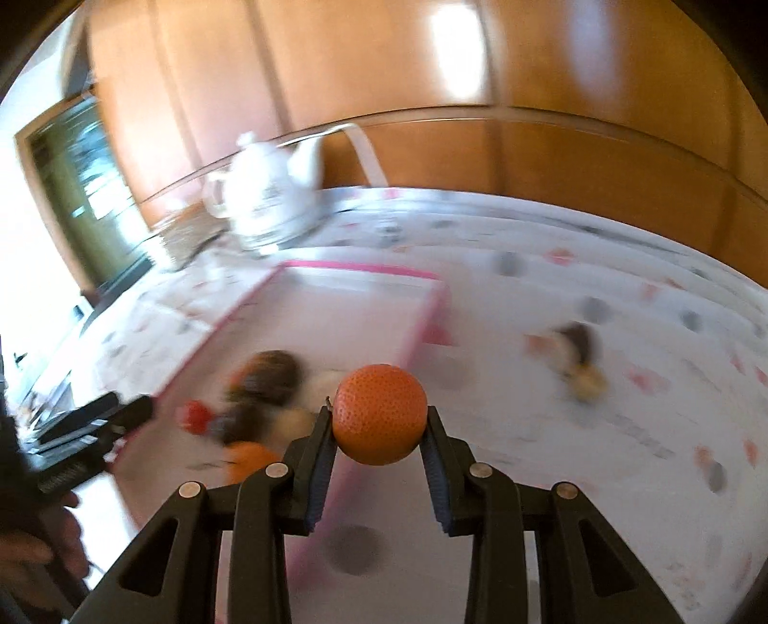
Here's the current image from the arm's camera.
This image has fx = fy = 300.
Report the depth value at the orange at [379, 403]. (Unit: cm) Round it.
10
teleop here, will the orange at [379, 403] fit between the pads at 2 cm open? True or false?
false
